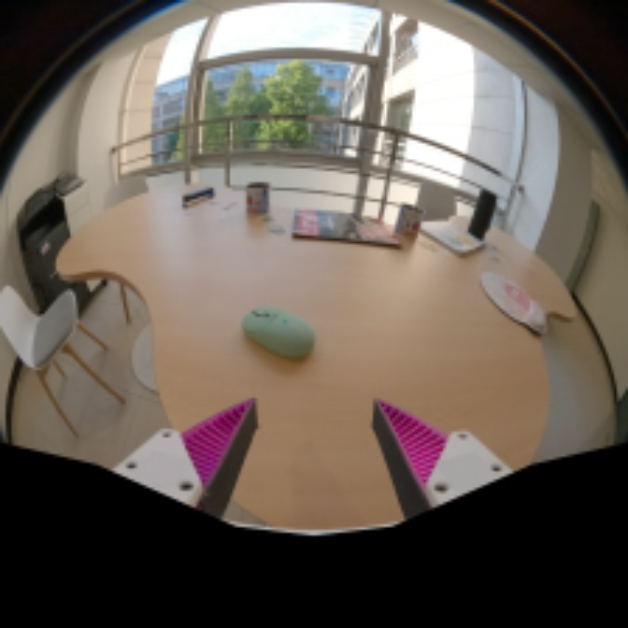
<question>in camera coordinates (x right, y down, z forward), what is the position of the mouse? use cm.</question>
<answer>(-4.4, 2.3, 30.0)</answer>
